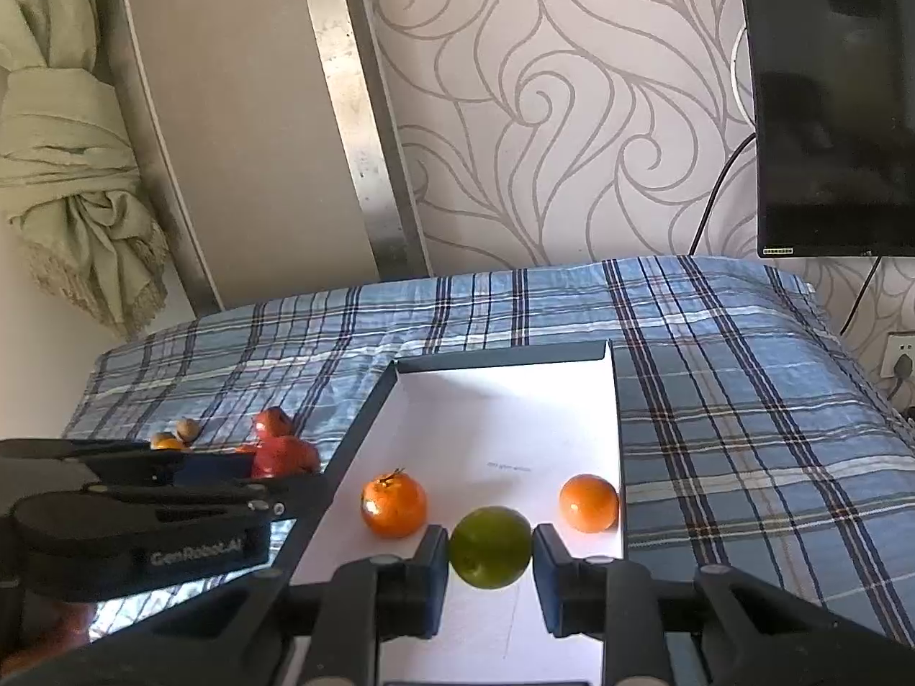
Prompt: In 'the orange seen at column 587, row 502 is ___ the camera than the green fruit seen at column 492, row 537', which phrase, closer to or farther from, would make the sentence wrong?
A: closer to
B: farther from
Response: A: closer to

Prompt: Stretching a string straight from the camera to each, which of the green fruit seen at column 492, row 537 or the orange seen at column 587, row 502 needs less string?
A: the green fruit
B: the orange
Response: A: the green fruit

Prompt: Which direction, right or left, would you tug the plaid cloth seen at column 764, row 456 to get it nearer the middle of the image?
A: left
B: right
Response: A: left

